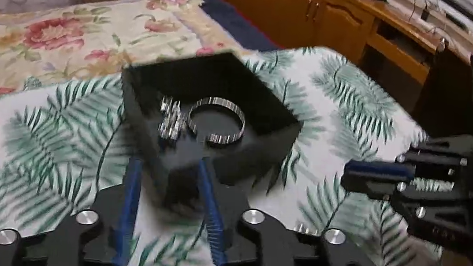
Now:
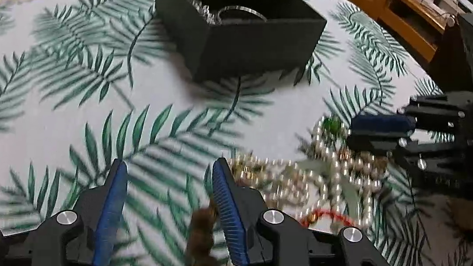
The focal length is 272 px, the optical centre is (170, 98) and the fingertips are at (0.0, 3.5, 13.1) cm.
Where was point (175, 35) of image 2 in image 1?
[142, 149]
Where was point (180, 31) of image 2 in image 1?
[146, 148]
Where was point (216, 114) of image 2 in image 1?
[183, 242]
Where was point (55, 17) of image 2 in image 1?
[25, 123]
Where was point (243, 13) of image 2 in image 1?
[217, 107]
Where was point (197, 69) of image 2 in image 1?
[166, 192]
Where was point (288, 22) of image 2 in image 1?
[259, 142]
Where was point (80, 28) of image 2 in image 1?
[49, 140]
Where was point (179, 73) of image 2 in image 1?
[147, 195]
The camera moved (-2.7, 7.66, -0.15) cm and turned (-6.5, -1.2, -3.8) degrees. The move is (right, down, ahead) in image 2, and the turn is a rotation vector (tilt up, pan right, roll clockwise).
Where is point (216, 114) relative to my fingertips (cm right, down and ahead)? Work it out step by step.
Match in image 1: (183, 242)
Lens distortion: too large to triangulate
Estimated depth ≈ 19.9 cm
Right of the camera = (x − centre x) × depth / focal length = (216 − 170) × 19.9 / 272 = 3.4 cm
Down from the camera = (y − centre y) × depth / focal length = (114 − 98) × 19.9 / 272 = 1.2 cm
From the fingertips = (right, down, depth) − fingertips = (3.4, 1.2, 19.9) − (0.0, 3.5, 13.1) = (3.4, -2.3, 6.8) cm
Would closing now pinch that exact spot? no
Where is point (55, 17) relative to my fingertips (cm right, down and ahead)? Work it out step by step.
Match in image 1: (25, 123)
Lens distortion: too large to triangulate
Estimated depth ≈ 27.4 cm
Right of the camera ≈ -12.9 cm
Down from the camera ≈ -9.0 cm
From the fingertips = (right, down, depth) − fingertips = (-12.9, -9.0, 27.4) − (0.0, 3.5, 13.1) = (-12.9, -12.5, 14.3) cm
Would closing now pinch that exact spot? no
